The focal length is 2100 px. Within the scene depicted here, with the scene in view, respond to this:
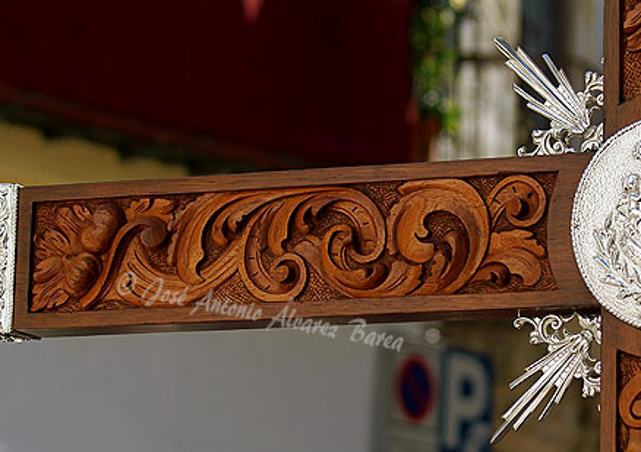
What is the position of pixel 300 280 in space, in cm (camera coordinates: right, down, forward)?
(-2, 7, 261)

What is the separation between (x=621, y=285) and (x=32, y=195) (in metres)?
0.80

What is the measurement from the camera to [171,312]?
2651 millimetres

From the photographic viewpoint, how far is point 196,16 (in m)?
7.79

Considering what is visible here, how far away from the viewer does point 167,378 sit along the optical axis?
8183 millimetres

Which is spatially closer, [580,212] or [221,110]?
[580,212]

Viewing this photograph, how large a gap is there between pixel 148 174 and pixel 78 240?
5208mm

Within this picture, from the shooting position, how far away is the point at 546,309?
2486 mm

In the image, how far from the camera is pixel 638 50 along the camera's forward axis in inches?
98.7

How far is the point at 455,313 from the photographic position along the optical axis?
8.35 ft

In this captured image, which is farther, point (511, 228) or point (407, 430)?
point (407, 430)

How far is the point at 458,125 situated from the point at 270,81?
1.28 m

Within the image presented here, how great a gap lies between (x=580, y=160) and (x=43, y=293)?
726 millimetres

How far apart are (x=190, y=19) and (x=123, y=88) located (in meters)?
0.41

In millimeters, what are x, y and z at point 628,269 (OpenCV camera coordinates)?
(358, 51, 2436)

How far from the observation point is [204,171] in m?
8.10

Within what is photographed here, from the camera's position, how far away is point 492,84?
9389 mm

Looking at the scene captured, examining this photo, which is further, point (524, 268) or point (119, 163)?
point (119, 163)

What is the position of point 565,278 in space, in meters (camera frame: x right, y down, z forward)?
(0.29, 0.06, 2.48)

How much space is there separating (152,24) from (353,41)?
1.02 m

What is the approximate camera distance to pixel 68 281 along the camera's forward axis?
8.91ft
